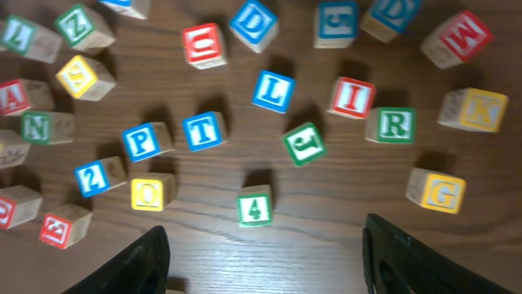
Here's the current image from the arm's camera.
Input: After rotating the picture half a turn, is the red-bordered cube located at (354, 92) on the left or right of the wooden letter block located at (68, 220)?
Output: Left.
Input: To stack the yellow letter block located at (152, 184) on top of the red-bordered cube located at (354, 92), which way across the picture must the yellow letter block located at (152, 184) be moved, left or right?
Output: Right.
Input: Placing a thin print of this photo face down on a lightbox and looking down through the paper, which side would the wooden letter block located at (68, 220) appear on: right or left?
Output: Right.
